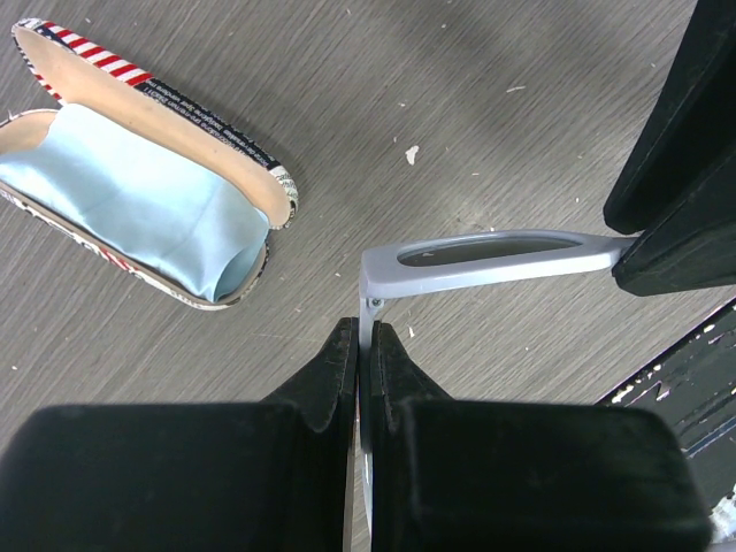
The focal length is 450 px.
Looking through the camera, the point at (x=573, y=400) is about 11 in away.
Relative to the camera, the point at (x=278, y=370) sits at a depth of 12 in.
The z-distance from the camera to the point at (x=217, y=168) is 10 in.
